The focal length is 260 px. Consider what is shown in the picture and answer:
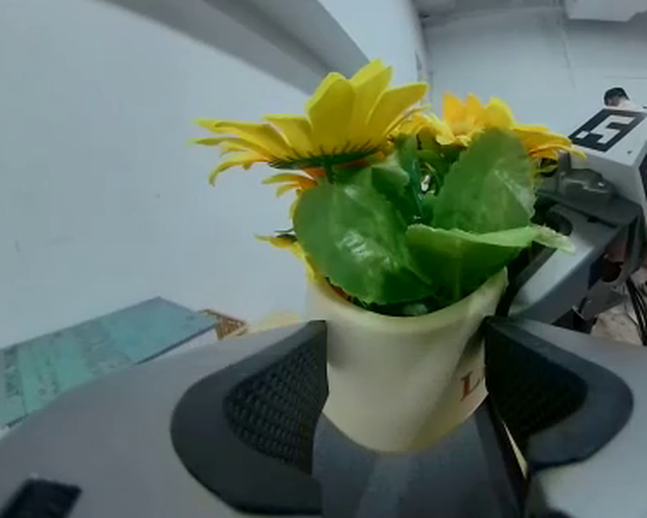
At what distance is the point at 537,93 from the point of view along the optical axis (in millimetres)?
1851

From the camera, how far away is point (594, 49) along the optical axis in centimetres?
125.7

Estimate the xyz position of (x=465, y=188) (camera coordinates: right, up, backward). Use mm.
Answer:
(47, 22, -75)

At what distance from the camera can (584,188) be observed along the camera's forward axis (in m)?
0.098

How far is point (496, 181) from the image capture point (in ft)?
0.225

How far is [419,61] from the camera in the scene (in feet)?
6.104

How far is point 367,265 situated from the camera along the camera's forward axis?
3.33 inches

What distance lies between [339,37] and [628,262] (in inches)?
34.17

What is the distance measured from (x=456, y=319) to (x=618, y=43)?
170.53 inches

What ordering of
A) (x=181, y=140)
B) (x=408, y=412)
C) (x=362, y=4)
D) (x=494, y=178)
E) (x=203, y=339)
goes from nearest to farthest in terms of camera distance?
(x=494, y=178) < (x=408, y=412) < (x=203, y=339) < (x=181, y=140) < (x=362, y=4)

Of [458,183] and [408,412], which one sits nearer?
[458,183]

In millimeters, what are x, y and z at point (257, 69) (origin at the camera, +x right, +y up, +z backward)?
(-195, 447, -551)

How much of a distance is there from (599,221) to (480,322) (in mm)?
99

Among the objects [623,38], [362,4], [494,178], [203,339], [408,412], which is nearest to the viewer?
[494,178]

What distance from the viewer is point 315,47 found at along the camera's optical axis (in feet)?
2.225

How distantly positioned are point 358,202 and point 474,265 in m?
0.044

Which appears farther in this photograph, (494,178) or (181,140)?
(181,140)

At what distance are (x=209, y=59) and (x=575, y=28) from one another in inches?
157.90

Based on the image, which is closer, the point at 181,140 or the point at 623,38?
the point at 181,140

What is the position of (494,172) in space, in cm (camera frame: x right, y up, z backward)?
(5.5, 2.7, -6.8)

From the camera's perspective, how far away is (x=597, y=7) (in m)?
0.857

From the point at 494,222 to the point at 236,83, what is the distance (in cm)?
63.2

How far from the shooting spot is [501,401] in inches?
2.93
